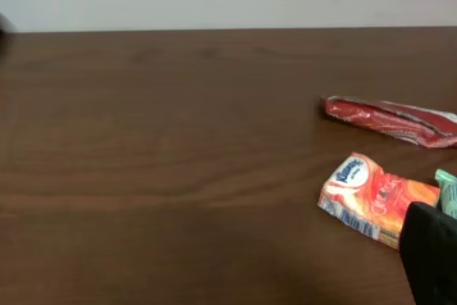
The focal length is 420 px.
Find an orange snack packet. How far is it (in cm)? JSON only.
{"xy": [365, 197], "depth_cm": 30.5}
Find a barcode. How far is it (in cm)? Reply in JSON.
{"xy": [351, 221], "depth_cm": 30.7}
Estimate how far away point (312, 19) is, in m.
0.64
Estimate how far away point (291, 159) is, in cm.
37.8
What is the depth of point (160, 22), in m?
0.62
